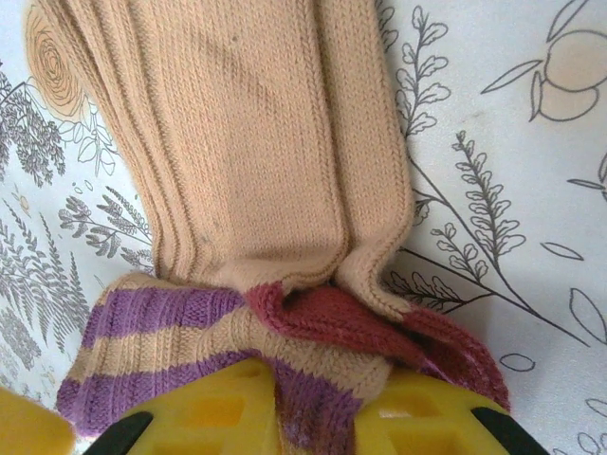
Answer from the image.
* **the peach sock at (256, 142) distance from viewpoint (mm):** 88
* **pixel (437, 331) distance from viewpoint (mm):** 74
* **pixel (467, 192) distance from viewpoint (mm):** 72
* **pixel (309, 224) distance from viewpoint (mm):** 89
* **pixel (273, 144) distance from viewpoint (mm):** 86
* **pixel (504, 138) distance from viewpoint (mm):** 66
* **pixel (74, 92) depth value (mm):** 136
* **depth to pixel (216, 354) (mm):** 84
